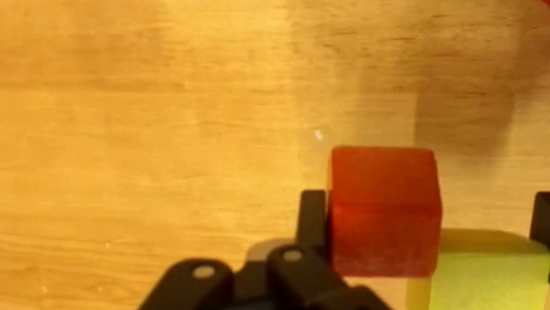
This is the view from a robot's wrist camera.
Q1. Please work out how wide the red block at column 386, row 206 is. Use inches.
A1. Approx. 1.2 in.

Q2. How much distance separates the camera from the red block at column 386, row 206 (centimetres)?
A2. Approx. 14.3 cm.

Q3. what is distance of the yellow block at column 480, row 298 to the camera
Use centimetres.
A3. Approx. 15.7 cm.

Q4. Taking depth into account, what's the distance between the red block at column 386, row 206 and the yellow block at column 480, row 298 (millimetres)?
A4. Approx. 42 mm.

